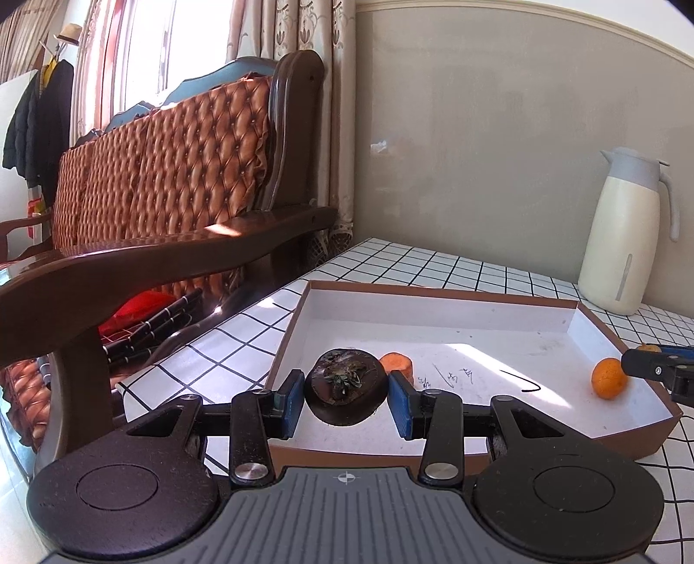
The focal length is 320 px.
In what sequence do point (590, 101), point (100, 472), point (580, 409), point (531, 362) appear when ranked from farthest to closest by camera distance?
point (590, 101)
point (531, 362)
point (580, 409)
point (100, 472)

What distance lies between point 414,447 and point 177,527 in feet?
0.63

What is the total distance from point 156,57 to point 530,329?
1637mm

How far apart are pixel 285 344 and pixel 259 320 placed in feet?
0.38

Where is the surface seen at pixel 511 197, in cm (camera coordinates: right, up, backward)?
(31.8, 19.9, -54.8)

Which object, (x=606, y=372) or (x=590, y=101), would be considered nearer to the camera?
(x=606, y=372)

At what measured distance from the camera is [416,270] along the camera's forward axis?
20.46 inches

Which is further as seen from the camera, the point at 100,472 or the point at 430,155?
the point at 430,155

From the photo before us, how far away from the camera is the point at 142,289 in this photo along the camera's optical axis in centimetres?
29.5

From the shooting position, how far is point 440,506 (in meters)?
0.05

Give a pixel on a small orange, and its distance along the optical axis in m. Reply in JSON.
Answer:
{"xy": [608, 378], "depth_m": 0.223}

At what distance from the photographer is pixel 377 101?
1.950 ft

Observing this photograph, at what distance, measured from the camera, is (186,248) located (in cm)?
34.0

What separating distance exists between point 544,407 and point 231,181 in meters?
0.60

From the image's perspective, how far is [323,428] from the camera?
21.8cm

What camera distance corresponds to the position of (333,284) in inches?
13.44

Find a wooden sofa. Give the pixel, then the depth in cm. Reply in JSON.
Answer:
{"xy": [173, 182], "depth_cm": 63.7}

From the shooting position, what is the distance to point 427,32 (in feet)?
1.58

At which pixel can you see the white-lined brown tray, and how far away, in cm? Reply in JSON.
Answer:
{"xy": [498, 319], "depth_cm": 34.3}

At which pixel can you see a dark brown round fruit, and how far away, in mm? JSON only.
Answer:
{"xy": [345, 391], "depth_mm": 129}

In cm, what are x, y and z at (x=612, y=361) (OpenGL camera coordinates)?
(25.3, -5.9, -22.9)
